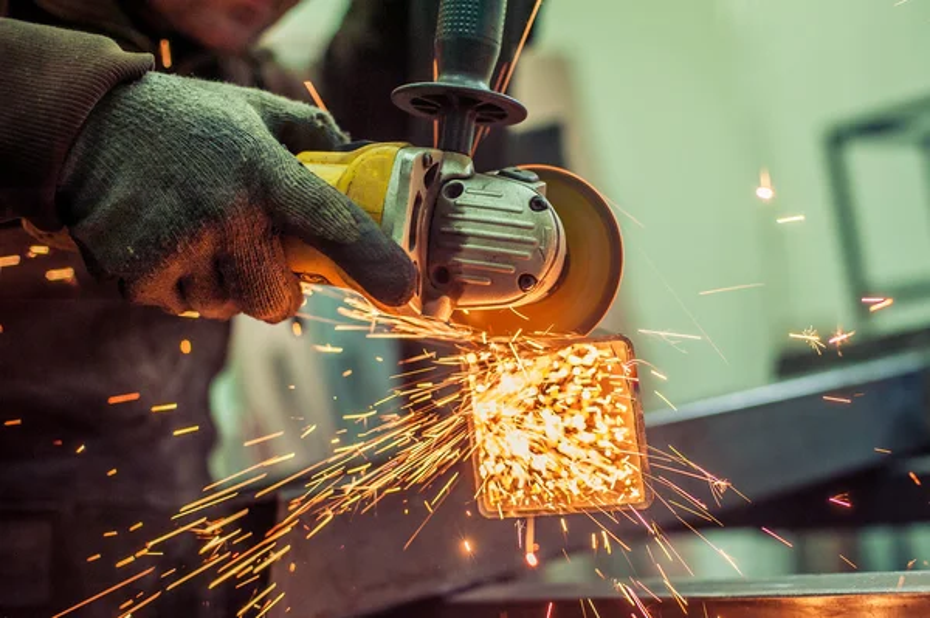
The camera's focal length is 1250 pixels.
Could you figure out which of the grinding disc and the point at (363, 370) is farther away? Answer in JSON.
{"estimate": "point at (363, 370)"}

Need to know the nearer one: the point at (430, 496) or the gray knitted glove. Answer in JSON.
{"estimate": "gray knitted glove"}

Give me the depth of the point at (141, 339). [centimetres] Answer in JSON.
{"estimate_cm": 75.2}

